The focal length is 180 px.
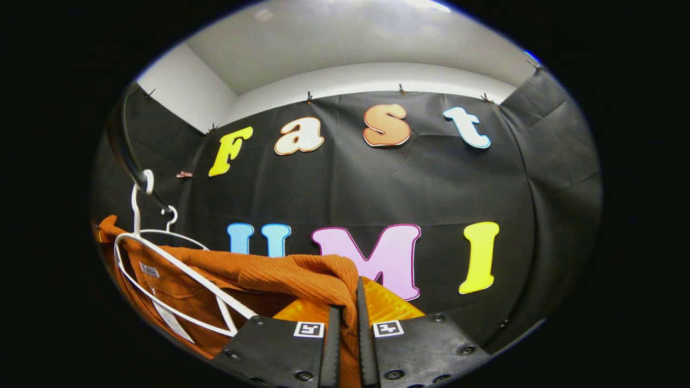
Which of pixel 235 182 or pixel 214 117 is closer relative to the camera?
pixel 235 182

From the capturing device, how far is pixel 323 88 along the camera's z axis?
4.509ft

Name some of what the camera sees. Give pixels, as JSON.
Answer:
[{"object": "white hanger", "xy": [178, 275]}, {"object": "empty hanger", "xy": [170, 215]}]

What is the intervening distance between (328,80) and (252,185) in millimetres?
1573

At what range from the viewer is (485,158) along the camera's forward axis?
0.52 metres

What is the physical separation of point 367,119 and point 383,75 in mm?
1292

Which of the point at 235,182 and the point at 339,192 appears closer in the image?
the point at 339,192

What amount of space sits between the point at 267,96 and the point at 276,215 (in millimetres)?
1817

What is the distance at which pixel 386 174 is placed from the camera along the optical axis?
57.9 cm

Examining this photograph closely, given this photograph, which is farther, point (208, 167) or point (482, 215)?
point (208, 167)

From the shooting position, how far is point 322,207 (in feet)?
1.92

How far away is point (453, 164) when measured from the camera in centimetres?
54.0

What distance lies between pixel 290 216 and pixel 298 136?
411mm

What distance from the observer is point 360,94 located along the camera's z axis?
0.75 metres

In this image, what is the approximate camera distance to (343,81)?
1.37 meters

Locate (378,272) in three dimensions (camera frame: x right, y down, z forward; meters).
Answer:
(0.097, 0.256, 0.471)

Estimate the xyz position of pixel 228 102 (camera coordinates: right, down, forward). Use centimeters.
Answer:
(-156.0, -143.9, 152.2)

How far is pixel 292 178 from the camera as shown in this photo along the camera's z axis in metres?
0.64
